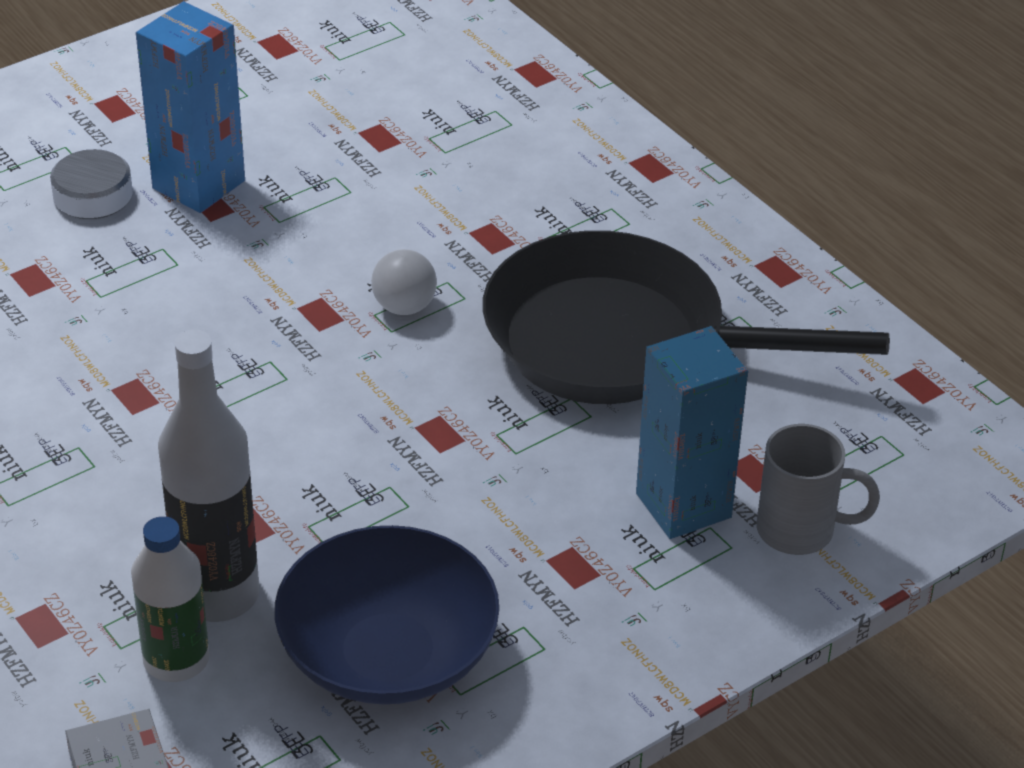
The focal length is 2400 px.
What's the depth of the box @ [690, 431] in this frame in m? ~2.14 m
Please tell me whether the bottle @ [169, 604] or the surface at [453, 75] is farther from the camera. The surface at [453, 75]
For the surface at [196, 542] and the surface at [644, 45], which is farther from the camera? The surface at [644, 45]
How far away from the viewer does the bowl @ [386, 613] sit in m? ~2.15 m
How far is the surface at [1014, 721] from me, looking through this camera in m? ~3.19 m
